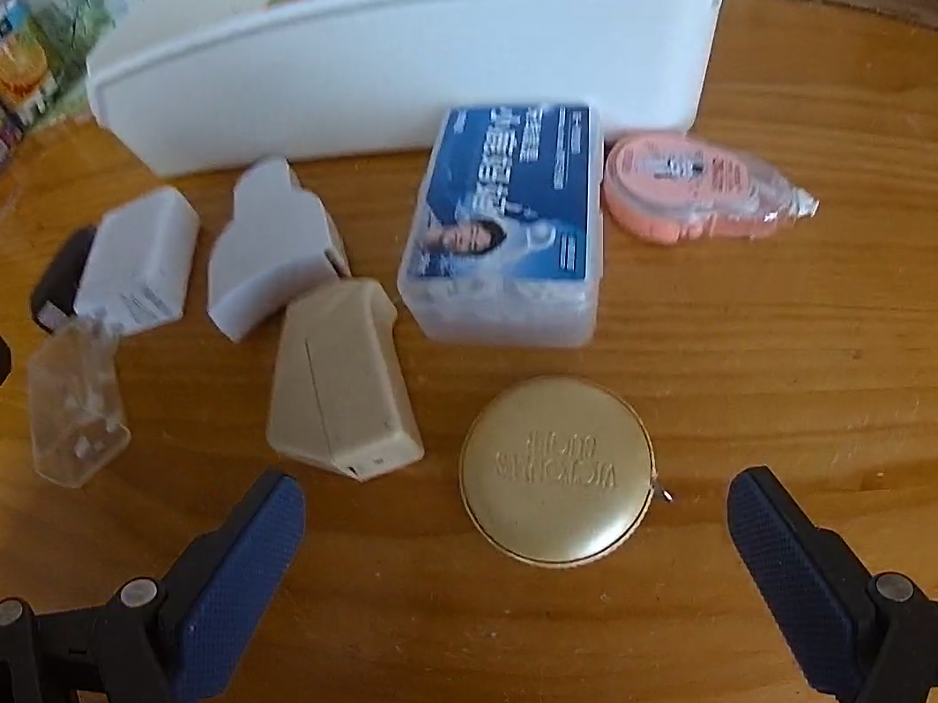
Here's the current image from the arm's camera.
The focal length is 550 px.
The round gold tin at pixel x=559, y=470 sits 5.5 inches from the camera.
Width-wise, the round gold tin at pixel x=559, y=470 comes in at 2.1 inches.
